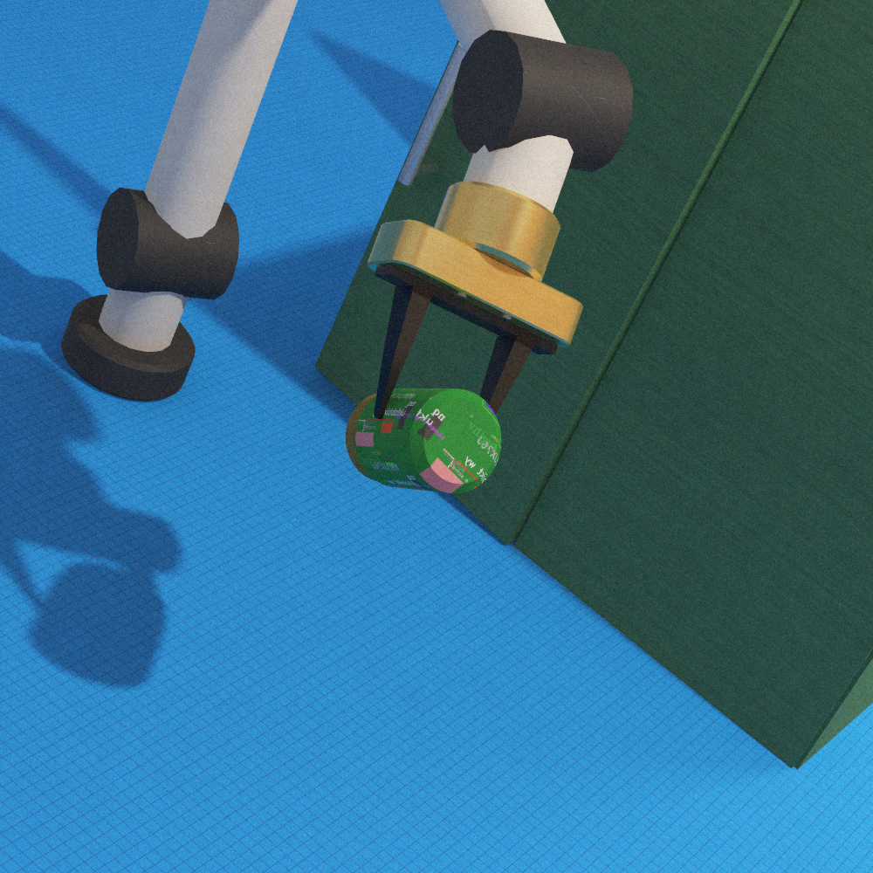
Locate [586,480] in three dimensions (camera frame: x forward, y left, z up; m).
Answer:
(1.569, -0.116, -0.034)

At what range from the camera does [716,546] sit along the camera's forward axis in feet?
4.98

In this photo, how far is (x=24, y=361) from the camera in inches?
61.50

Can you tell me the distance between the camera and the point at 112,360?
1.55m

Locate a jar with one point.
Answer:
[426, 440]

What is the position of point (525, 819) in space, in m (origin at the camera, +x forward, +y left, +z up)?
(1.361, -0.059, -0.257)

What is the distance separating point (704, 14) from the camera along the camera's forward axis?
141.6cm

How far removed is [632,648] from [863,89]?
469mm

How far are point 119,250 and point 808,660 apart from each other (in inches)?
23.53

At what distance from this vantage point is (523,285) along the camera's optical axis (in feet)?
4.05

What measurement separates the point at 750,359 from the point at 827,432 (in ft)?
0.25

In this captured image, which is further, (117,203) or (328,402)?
(328,402)

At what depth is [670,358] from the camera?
4.923 ft

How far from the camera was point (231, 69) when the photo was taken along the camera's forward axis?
4.761ft

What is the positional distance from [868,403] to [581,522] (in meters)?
0.26

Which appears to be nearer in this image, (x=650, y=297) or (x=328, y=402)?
(x=650, y=297)

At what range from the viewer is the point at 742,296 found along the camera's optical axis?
1.46 meters
